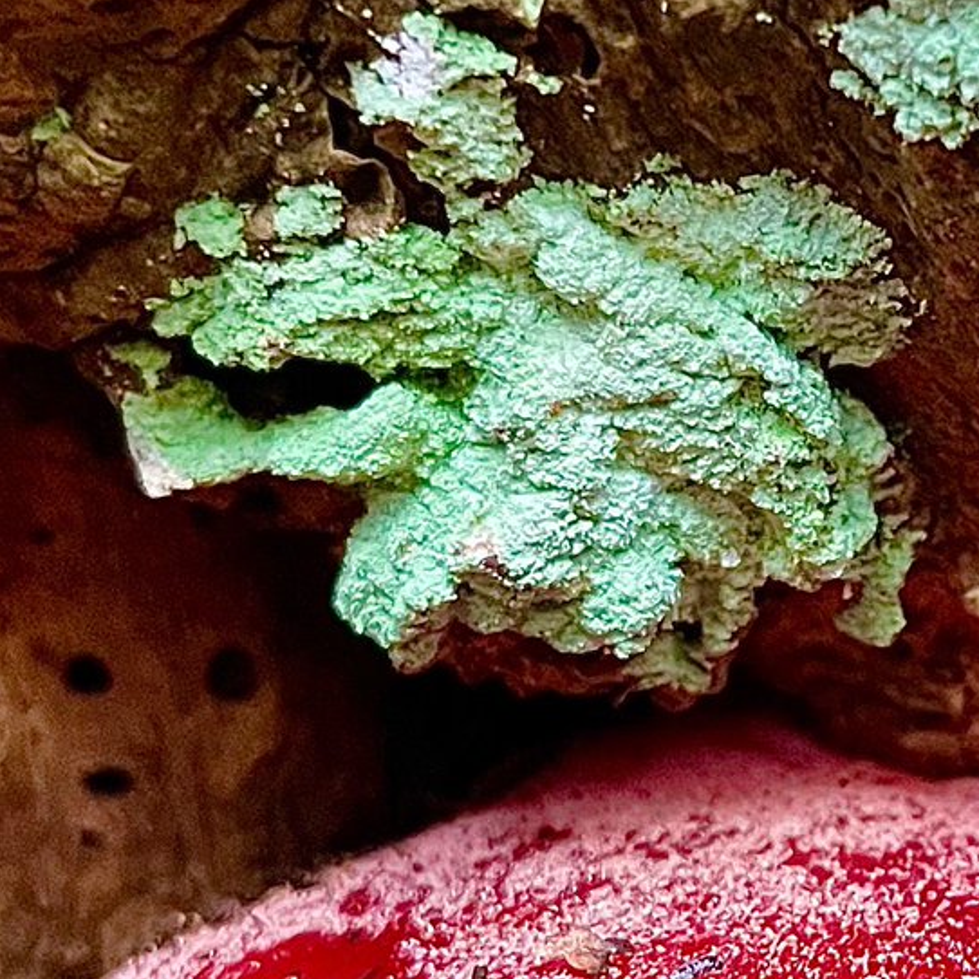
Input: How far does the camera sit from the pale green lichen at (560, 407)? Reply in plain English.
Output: It's 16.0 cm away.
